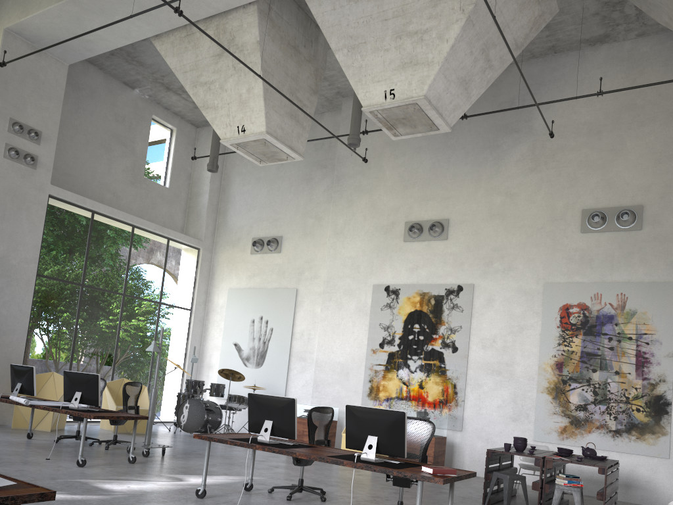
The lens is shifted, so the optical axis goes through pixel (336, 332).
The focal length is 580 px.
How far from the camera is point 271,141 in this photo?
1060 centimetres

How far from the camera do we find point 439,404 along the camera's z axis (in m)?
11.9

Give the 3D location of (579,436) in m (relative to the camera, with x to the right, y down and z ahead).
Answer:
(4.40, 1.88, 10.46)

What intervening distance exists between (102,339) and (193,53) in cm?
2259

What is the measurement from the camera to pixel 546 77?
461 inches

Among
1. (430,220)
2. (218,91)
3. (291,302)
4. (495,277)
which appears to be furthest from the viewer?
(291,302)

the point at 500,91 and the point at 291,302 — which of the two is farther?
the point at 291,302

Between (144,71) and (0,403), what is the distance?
27.5 feet

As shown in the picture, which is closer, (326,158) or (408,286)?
(408,286)

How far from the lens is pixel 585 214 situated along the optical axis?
10.9m

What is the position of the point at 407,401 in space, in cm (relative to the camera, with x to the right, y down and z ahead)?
(152, 146, 1230)

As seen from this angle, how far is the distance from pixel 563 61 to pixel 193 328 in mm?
10987

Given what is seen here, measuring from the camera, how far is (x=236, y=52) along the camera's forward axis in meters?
10.3

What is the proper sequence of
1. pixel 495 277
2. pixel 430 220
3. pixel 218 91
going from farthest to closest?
pixel 430 220, pixel 495 277, pixel 218 91

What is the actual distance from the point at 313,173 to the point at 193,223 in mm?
3907

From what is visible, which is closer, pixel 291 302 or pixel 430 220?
pixel 430 220

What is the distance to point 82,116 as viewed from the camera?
1379 cm

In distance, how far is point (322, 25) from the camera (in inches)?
372

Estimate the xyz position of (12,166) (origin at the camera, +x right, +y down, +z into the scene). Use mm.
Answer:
(-6543, -3370, 11670)

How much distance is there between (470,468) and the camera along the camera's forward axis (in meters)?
11.4

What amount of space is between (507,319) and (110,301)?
25.2 metres

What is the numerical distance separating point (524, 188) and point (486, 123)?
1.75 meters

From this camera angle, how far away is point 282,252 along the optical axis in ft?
50.0
